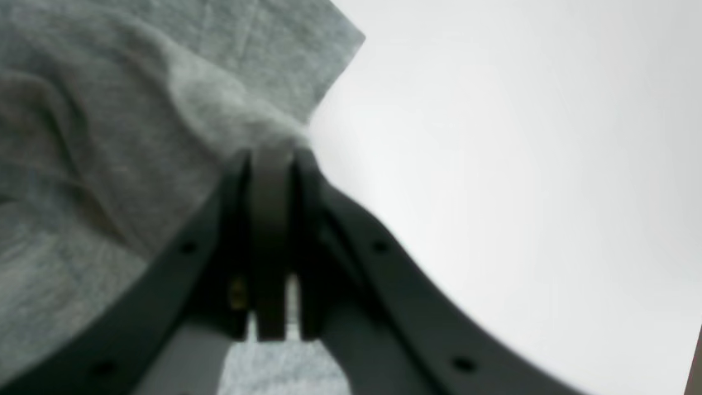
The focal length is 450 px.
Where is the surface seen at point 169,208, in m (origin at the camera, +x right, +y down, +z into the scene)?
(-0.062, 0.004, 0.146)

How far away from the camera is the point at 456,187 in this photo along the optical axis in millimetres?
286

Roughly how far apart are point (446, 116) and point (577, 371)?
229 millimetres

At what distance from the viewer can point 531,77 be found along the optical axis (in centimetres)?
30.6

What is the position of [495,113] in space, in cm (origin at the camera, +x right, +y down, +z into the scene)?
(8.7, -5.1, 29.5)

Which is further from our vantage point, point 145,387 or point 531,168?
point 531,168

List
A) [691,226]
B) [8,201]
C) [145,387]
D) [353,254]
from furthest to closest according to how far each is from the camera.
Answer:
[691,226] → [8,201] → [353,254] → [145,387]

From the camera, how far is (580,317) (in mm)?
359

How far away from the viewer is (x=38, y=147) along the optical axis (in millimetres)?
137

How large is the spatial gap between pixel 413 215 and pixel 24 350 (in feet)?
0.661

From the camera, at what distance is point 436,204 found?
0.279 metres

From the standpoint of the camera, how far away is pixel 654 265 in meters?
0.398

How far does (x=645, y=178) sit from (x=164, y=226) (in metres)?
0.367

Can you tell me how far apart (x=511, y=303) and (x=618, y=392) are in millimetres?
155

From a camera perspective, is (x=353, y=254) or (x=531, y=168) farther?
(x=531, y=168)

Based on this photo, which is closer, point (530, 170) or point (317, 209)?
point (317, 209)

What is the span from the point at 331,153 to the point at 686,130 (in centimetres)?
31.6

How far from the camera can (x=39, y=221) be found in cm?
13.9

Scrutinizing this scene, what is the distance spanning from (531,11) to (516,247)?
0.149 meters

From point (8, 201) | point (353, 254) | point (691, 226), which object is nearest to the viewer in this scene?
point (353, 254)

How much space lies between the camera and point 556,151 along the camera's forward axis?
12.82 inches

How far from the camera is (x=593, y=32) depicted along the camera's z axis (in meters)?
0.330

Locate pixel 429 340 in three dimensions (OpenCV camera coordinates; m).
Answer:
(0.011, 0.020, 0.065)
